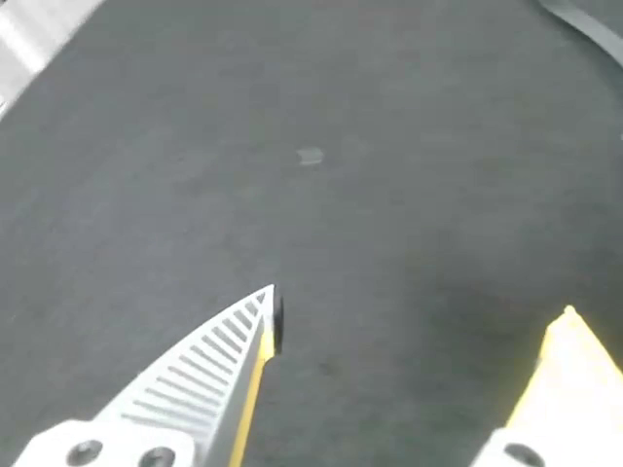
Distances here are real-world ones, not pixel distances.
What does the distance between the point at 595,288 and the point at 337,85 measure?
15.4 cm

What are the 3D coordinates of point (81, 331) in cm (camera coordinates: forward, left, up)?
(24.4, 12.0, -5.7)

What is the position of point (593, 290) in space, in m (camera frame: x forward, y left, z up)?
(0.202, -0.134, -0.028)

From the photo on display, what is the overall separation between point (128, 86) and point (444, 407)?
0.232m

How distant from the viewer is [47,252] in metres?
0.247

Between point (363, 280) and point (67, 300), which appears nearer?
point (363, 280)

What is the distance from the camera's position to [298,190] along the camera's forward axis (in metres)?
0.226

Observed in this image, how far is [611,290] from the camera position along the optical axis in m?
0.201

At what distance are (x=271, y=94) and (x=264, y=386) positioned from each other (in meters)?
0.151

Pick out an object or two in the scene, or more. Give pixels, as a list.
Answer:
- dark cable (584, 29)

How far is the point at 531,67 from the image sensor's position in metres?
0.206

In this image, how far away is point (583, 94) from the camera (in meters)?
0.203

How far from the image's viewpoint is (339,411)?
0.730 ft

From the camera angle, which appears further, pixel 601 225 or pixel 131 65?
pixel 131 65

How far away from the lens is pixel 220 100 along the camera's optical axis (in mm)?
233

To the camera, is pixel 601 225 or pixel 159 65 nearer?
pixel 601 225

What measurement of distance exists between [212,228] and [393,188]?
0.313ft

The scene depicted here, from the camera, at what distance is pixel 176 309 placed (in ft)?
0.773
